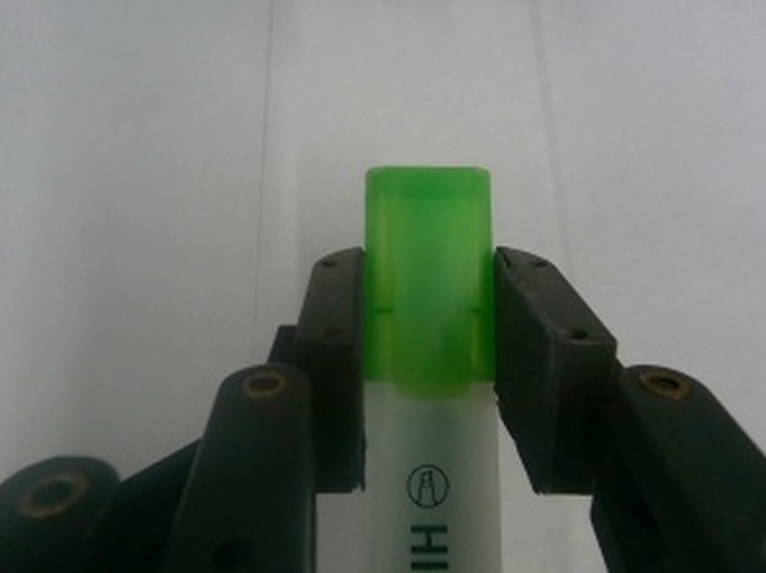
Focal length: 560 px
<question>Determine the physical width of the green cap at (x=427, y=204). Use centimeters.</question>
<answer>2.1 cm</answer>
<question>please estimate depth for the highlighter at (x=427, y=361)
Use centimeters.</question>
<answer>8.6 cm</answer>
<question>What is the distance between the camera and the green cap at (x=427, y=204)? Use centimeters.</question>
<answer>9.4 cm</answer>
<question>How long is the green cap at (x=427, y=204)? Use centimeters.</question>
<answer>3.8 cm</answer>
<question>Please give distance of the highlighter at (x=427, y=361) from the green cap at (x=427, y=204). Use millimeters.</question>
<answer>26 mm</answer>
